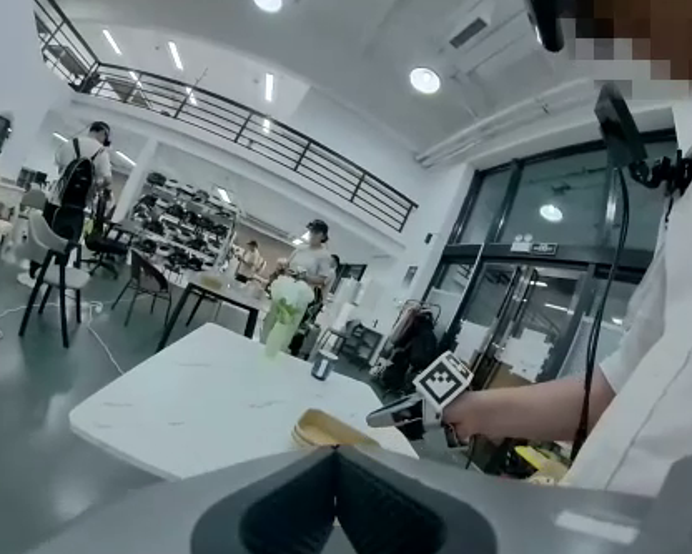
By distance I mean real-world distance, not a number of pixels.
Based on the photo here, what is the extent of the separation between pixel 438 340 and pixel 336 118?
444.7cm

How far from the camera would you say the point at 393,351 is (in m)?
3.59

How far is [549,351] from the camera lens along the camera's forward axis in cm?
213.7

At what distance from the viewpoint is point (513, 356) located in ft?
8.14

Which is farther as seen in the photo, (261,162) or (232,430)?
(261,162)

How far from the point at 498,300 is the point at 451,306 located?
77.5 cm

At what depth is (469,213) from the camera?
442.5cm

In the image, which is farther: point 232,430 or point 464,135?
point 464,135

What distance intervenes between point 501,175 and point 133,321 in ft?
18.71

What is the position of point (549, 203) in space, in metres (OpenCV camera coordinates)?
(2.752, -1.100, 2.940)

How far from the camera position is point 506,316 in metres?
2.80

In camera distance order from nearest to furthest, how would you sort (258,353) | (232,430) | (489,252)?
(232,430) < (258,353) < (489,252)

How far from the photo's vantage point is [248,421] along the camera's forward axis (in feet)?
1.34

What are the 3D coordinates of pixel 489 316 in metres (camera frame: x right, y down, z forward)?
(1.905, 0.472, 3.049)

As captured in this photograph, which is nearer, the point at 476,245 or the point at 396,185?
the point at 476,245

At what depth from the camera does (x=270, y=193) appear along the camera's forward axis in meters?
4.56

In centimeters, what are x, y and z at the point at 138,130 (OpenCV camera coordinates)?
(-361.8, -281.6, 353.1)

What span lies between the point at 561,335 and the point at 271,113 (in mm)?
5612

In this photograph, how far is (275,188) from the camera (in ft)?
14.56

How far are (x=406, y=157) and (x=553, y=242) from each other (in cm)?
347.8

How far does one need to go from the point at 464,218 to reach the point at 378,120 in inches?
100.69

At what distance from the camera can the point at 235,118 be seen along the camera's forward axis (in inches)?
165.58

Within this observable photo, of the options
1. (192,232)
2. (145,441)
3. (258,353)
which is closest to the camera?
(145,441)
